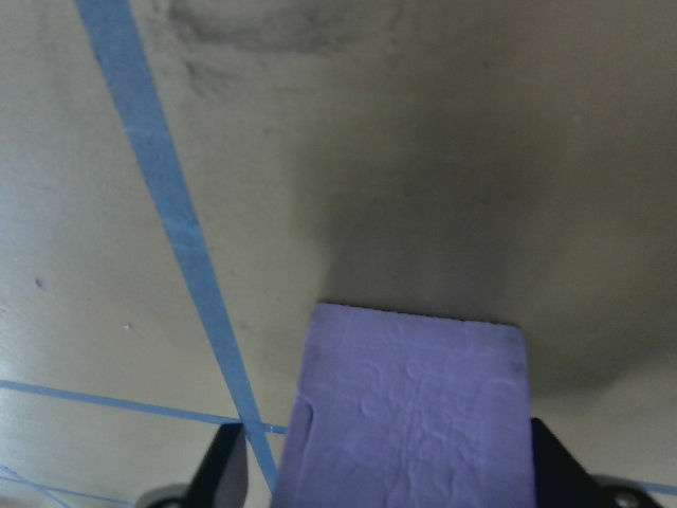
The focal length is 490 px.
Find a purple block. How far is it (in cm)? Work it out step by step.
Pixel: (409, 415)
Edges: (294, 405), (528, 405)
Size in pixels = 528 − 294 = 234 px
Physical size ≈ 5.7 cm
Distance from the camera = focal length × physical size / size in pixels = 490 × 5.7 / 234 = 11.9 cm
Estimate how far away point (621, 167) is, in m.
0.09
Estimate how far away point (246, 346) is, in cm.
16.9
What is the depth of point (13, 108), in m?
0.10
